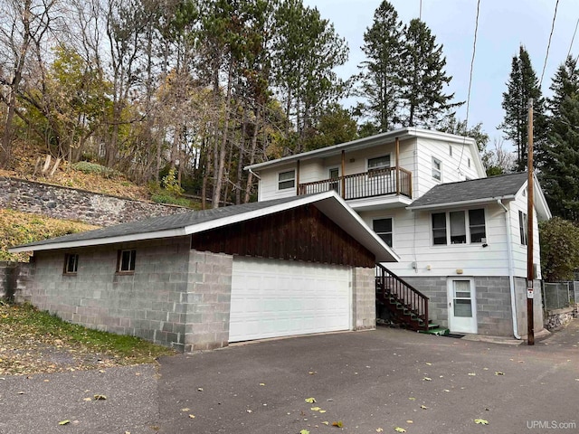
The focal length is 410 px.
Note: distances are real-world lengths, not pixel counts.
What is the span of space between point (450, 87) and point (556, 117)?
31.9ft

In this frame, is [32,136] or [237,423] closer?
[237,423]

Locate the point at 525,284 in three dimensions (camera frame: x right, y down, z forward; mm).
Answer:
(8097, 2316, 13961)

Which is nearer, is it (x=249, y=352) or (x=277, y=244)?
(x=249, y=352)

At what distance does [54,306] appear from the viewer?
1095 centimetres

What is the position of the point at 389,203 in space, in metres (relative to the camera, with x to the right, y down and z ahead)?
(3.72, -0.49, 15.10)

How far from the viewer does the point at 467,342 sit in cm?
1185

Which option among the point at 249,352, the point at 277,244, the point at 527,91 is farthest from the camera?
the point at 527,91

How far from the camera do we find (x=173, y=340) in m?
7.85

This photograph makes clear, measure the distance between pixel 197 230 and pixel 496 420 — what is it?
532 cm

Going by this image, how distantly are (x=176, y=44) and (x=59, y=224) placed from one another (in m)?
13.8

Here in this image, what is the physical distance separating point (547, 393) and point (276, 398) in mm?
3948

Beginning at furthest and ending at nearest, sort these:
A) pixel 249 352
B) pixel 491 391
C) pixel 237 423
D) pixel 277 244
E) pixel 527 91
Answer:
pixel 527 91 → pixel 277 244 → pixel 249 352 → pixel 491 391 → pixel 237 423

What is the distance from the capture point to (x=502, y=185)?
14172mm

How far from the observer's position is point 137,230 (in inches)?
339

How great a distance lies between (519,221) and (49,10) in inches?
869

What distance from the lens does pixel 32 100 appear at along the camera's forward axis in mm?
20234

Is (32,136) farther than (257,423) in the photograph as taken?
Yes

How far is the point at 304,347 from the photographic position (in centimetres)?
886

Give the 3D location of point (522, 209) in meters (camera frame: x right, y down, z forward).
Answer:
(8.48, -0.28, 14.79)

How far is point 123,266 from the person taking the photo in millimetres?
9312

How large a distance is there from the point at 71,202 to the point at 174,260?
38.7 feet

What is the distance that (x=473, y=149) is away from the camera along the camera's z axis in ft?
63.8
